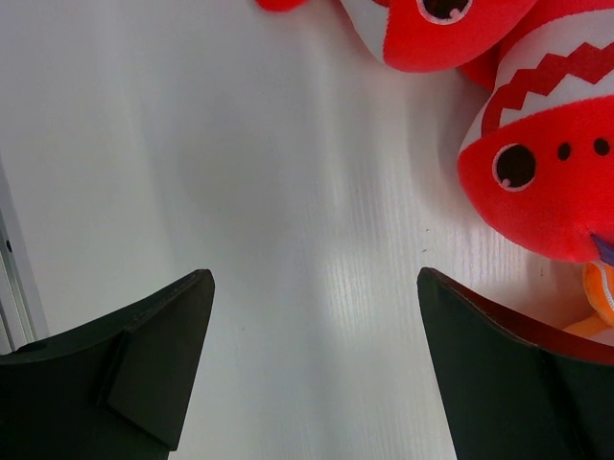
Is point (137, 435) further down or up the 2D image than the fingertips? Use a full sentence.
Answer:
In the 2D image, point (137, 435) appears further down.
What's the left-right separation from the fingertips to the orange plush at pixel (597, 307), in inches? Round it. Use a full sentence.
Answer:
Compared with the fingertips, the orange plush at pixel (597, 307) sits off to the side by 7 inches right.
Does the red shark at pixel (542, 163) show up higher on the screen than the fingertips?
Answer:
Yes.
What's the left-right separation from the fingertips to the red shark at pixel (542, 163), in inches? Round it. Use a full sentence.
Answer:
Compared with the fingertips, the red shark at pixel (542, 163) sits off to the side by 4 inches right.
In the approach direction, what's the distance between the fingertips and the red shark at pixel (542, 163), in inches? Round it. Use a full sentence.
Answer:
In the pointing direction, the distance still to close between the jaws and the red shark at pixel (542, 163) is 2 inches.
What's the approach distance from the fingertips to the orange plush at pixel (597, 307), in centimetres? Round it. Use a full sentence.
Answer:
Looking down the gripper's axis, the fingertips are behind the orange plush at pixel (597, 307) by 3 centimetres.
